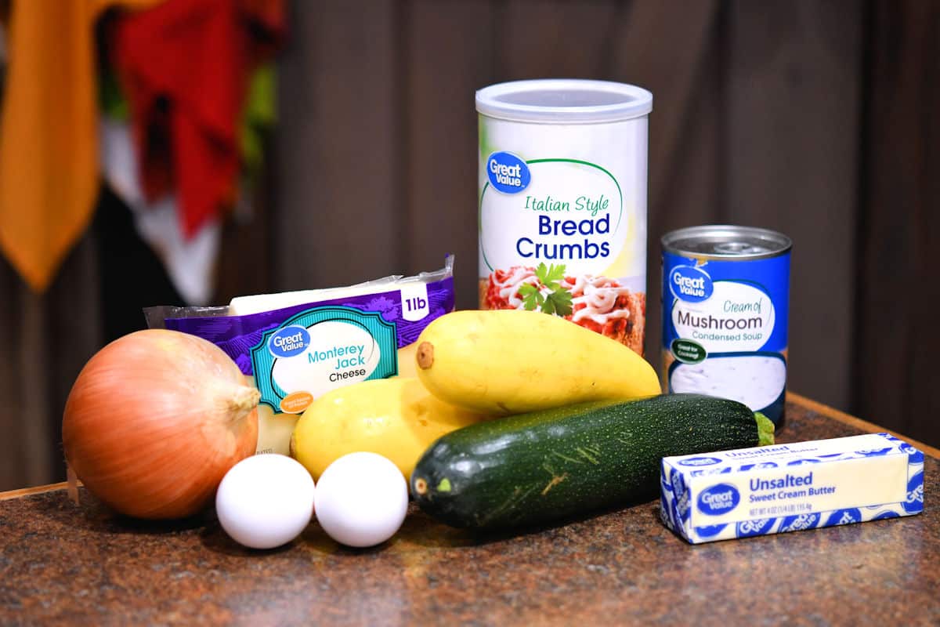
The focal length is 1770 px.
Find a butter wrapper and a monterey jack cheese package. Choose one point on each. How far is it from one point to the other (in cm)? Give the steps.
Butter wrapper: pixel (789, 486), depth ≈ 82.2 cm
Monterey jack cheese package: pixel (316, 338), depth ≈ 89.0 cm
Offset in the image plane ≈ 23.6 cm
Depth offset = 89.0 − 82.2 = 6.8 cm
Distance = √(offset in the image plane² + depth offset²) = √(23.6² + 6.8²) = 24.6 cm
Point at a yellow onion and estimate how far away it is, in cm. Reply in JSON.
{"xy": [158, 423], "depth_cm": 80.6}
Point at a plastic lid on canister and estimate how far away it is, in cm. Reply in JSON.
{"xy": [563, 100], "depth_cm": 95.5}
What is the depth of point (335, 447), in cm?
84.7
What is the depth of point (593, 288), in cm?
92.0
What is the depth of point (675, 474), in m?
0.819
